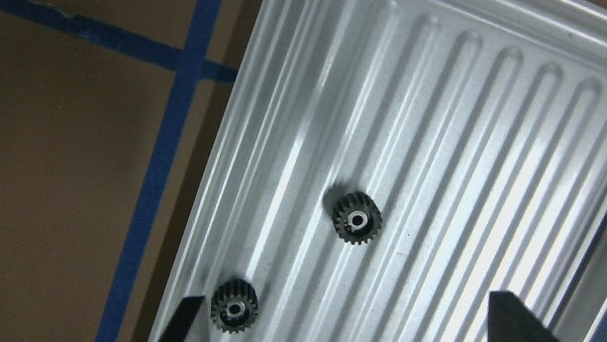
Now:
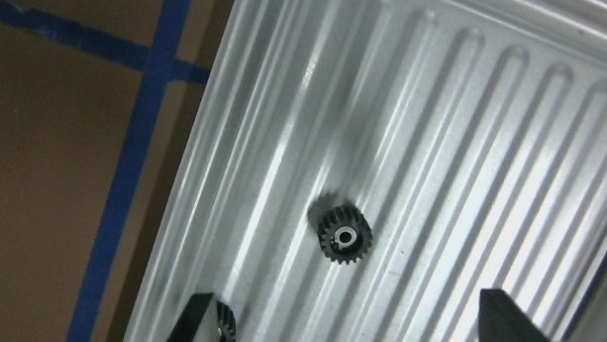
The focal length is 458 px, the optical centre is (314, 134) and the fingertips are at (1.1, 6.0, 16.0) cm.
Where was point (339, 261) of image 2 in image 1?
[352, 241]
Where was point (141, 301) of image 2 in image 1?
[173, 279]
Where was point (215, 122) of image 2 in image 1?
[240, 117]
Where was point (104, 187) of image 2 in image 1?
[139, 175]
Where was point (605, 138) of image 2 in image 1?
[592, 130]
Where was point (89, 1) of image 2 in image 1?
[128, 8]
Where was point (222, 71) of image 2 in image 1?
[247, 72]
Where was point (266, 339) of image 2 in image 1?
[285, 314]
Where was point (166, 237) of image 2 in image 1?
[196, 221]
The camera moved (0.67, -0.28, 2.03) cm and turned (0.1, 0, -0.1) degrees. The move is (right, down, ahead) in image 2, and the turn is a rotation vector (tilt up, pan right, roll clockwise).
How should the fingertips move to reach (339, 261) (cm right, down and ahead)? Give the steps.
Match in image 1: (352, 241)
Lens distortion: small
Corrected for the turn = (352, 241) rotated by (-0.1, 0, 0.1) degrees = (352, 242)
Shift in y = 242 - 261 = -19 px
Pixels from centre = 242 - 134 = 108 px
Depth = (focal length * move down - pixels from centre * move ahead) / shift = (458 * (-0.28) - 108 * 2.03) / (-19) = (-128.24 - 219.24) / (-19) = -347.48 / (-19) = 18.3 cm
Right of the camera = (x - centre x) * depth / focal length = (339 - 314) * 18.3 / 458 = 1.0 cm
Down from the camera = (y - centre y) * depth / focal length = (261 - 134) * 18.3 / 458 = 5.1 cm
From the fingertips = (right, down, depth) - fingertips = (1.0, 5.1, 18.3) - (1.1, 6.0, 16.0) = (-0.1, -0.9, 2.3) cm
Would closing now pinch that exact spot? no
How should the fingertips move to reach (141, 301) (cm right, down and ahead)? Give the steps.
Match in image 1: (173, 279)
Lens distortion: small
Corrected for the turn = (173, 279) rotated by (-0.1, 0, 0.1) degrees = (173, 280)
Shift in x = 173 - 141 = 32 px
Pixels from centre = 173 - 314 = -141 px
Depth = (focal length * move right - pixels from centre * move ahead) / shift = (458 * 0.67 - (-141) * 2.03) / 32 = (306.86 - (-286.23)) / 32 = 593.09 / 32 = 18.5 cm
Right of the camera = (x - centre x) * depth / focal length = (141 - 314) * 18.5 / 458 = -7.0 cm
Down from the camera = (y - centre y) * depth / focal length = (301 - 134) * 18.5 / 458 = 6.7 cm
From the fingertips = (right, down, depth) - fingertips = (-7.0, 6.7, 18.5) - (1.1, 6.0, 16.0) = (-8.1, 0.7, 2.5) cm
Would closing now pinch that exact spot? no
